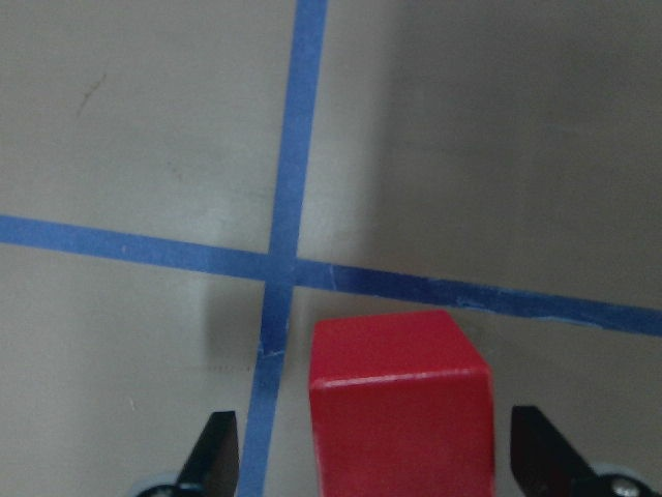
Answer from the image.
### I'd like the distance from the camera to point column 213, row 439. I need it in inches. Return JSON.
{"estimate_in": 5.0}

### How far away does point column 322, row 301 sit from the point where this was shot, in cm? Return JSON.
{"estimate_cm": 17.5}

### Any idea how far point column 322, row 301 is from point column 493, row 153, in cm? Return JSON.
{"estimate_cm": 7.9}

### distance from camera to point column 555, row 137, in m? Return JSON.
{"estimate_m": 0.165}

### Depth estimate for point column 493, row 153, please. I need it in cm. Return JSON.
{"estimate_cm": 16.5}

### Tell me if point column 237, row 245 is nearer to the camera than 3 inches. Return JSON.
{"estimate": false}

